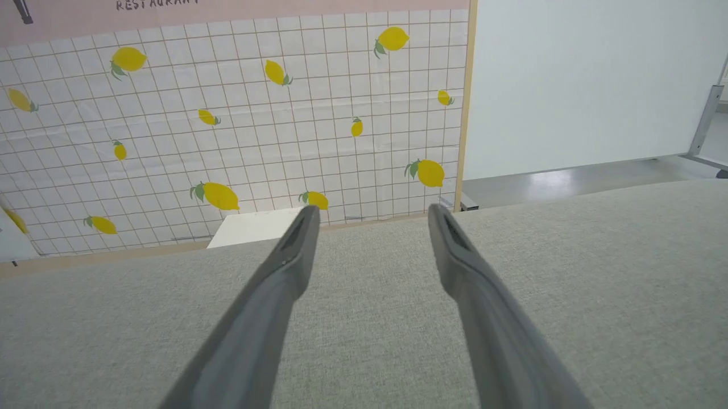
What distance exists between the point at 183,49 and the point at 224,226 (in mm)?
435

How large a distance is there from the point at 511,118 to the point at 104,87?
1.20 m

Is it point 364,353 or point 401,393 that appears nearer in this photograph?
point 401,393

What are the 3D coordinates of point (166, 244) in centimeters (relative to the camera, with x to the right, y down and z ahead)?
(-58.2, 15.1, 82.3)

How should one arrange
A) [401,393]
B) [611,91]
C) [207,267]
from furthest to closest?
[611,91] → [207,267] → [401,393]

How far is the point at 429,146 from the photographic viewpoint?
0.79 metres

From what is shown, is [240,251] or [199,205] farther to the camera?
[199,205]

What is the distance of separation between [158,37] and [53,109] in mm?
322

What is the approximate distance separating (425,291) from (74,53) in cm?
86.9

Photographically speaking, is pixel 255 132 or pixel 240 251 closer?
pixel 240 251

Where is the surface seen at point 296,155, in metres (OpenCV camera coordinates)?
(-0.174, -0.104, 0.756)

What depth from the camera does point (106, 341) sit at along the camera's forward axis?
0.605 feet

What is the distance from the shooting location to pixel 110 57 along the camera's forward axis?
0.60 meters

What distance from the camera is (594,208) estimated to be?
0.977 ft

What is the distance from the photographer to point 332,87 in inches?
27.28

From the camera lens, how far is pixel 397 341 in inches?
6.52

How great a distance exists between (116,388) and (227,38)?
0.67 m

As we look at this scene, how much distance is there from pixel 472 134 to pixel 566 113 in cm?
37.7

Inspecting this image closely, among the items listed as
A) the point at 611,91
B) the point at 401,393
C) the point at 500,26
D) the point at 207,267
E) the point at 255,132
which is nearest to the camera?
the point at 401,393

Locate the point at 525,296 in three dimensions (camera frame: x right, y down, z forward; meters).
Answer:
(0.112, 0.070, 0.187)

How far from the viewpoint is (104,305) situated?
0.22 metres

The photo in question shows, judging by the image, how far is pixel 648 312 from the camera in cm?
16.6

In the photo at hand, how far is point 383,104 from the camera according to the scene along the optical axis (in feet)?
2.38
